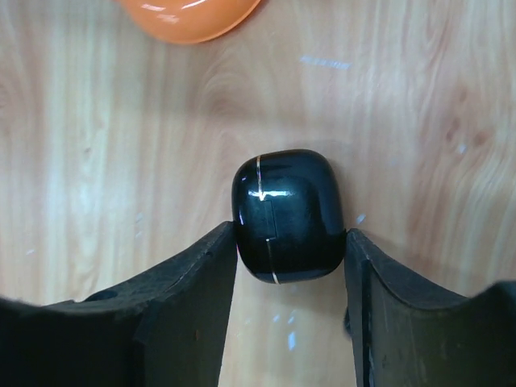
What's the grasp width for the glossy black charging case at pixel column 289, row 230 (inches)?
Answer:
1.7 inches
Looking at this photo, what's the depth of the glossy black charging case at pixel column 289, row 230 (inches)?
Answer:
5.2 inches
